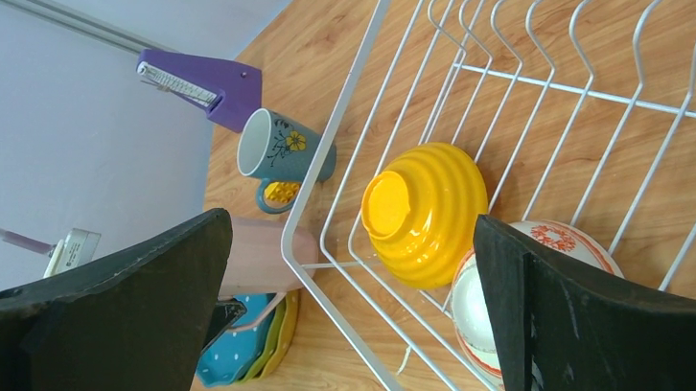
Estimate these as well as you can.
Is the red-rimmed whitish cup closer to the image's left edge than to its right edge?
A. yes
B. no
B. no
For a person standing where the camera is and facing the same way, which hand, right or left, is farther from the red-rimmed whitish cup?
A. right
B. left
B. left
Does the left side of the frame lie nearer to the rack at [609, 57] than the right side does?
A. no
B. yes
A. no
